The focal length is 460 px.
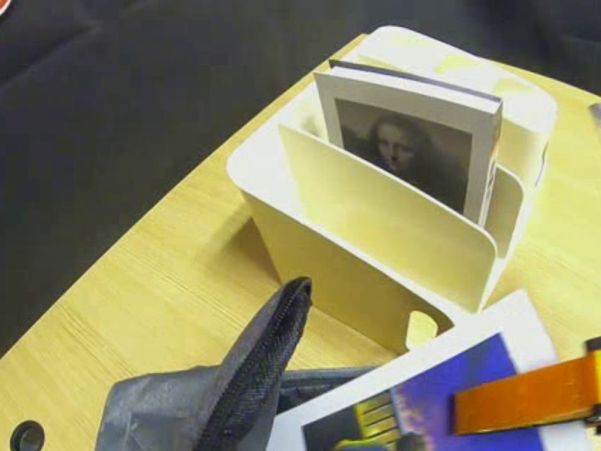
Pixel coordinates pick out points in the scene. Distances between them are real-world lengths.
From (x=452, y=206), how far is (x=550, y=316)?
19.3 centimetres

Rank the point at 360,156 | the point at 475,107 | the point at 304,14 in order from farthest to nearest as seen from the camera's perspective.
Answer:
the point at 304,14, the point at 360,156, the point at 475,107

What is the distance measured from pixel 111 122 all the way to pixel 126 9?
16.6 centimetres

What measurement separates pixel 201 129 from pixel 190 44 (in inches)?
6.31

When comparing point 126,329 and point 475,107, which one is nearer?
point 475,107

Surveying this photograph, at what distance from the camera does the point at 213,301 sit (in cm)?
54.1

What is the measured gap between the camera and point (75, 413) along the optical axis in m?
0.445

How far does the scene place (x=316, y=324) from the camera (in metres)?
0.501

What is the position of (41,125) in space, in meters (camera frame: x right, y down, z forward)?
(-0.268, -0.137, 0.427)

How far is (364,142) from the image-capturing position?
43.9 cm

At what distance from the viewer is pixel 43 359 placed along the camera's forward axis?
1.651 ft

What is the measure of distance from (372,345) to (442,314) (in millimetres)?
159

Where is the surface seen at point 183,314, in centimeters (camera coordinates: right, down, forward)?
(-14.3, 12.3, 53.3)

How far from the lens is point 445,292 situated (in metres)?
0.476

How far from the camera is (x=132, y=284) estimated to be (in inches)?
22.60

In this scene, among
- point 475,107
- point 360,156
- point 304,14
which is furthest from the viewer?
point 304,14

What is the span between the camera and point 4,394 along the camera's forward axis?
46.8cm

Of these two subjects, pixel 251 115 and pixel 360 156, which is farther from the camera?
pixel 251 115

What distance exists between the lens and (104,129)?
512 mm

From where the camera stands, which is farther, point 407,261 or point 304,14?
point 304,14

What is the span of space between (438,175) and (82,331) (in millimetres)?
480

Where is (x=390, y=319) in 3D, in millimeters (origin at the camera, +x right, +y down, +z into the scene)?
(87, 95, 413)

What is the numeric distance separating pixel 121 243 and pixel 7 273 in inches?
7.48
